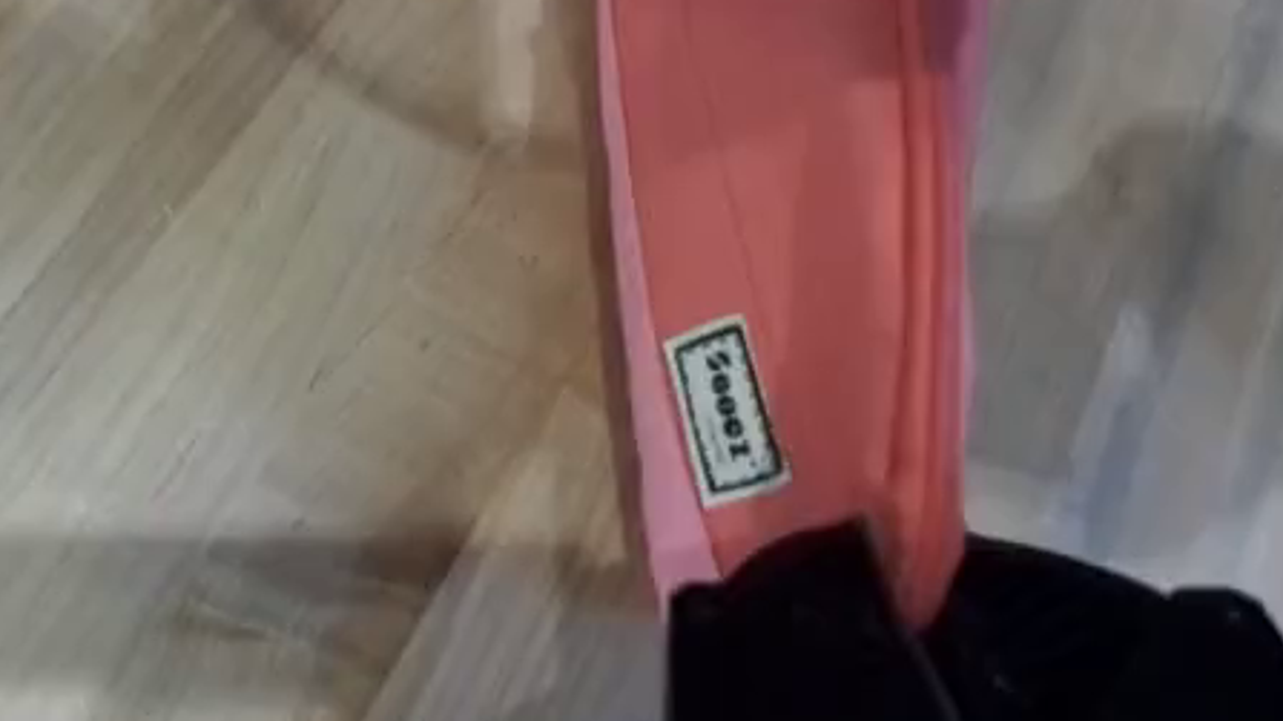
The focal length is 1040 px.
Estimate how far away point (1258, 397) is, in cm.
33.0
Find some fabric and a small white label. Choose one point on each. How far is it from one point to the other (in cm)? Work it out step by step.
Fabric: at (790, 44), depth ≈ 19.7 cm
Small white label: at (741, 466), depth ≈ 22.2 cm
Offset in the image plane ≈ 8.0 cm
Depth offset = 22.2 − 19.7 = 2.5 cm
Distance = √(offset in the image plane² + depth offset²) = √(8.0² + 2.5²) = 8.4 cm
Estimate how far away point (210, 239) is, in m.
0.232
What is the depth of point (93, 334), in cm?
22.0
